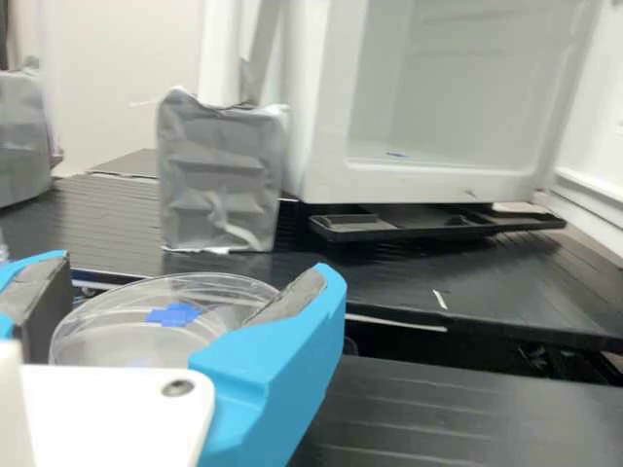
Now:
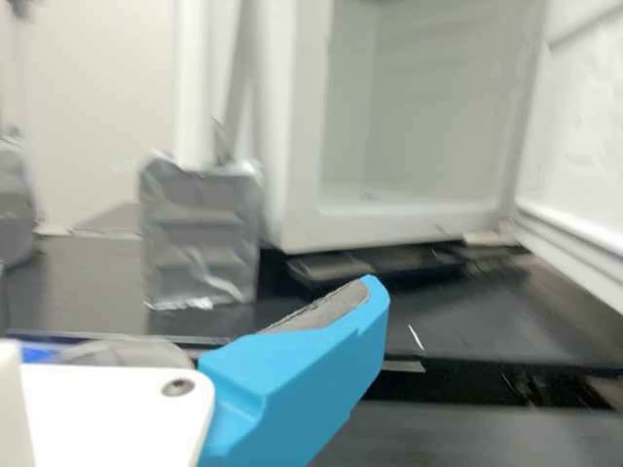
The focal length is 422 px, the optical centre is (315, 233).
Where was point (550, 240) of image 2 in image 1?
[589, 210]
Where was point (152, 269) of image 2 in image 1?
[169, 212]
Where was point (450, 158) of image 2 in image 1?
[486, 118]
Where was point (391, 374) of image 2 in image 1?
[410, 334]
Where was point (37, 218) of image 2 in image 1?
[55, 154]
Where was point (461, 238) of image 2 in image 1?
[491, 204]
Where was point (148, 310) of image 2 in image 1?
[163, 252]
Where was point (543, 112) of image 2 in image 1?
[596, 70]
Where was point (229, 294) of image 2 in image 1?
[247, 242]
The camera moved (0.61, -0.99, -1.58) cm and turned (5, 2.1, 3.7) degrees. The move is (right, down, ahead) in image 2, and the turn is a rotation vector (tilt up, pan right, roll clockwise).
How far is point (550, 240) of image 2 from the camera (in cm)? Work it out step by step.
Match in image 1: (589, 210)
Lens distortion: small
Corrected for the turn = (589, 210) rotated by (-5, -2.1, -3.7) degrees = (566, 230)
Shift in x = 566 - 550 = 16 px
Pixels from centre = 566 - 315 = 251 px
Depth = (focal length × move right - pixels from centre × move ahead) / shift = (422 × 0.61 - 251 × (-1.58)) / 16 = (257.42 - (-396.58)) / 16 = 654 / 16 = 40.9 cm
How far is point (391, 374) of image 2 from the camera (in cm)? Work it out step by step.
Match in image 1: (410, 334)
Lens distortion: small
Corrected for the turn = (410, 334) rotated by (-5, -2.1, -3.7) degrees = (404, 367)
Shift in x = 404 - 391 = 13 px
Pixels from centre = 404 - 315 = 89 px
Depth = (focal length × move right - pixels from centre × move ahead) / shift = (422 × 0.61 - 89 × (-1.58)) / 13 = (257.42 - (-140.62)) / 13 = 398.04 / 13 = 30.6 cm
